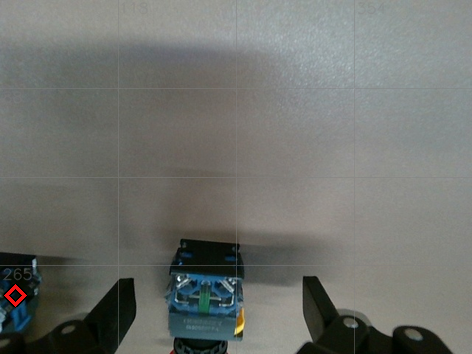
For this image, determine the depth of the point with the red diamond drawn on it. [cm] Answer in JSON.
{"result_cm": 14.1}
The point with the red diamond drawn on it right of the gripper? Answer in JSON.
{"result": false}
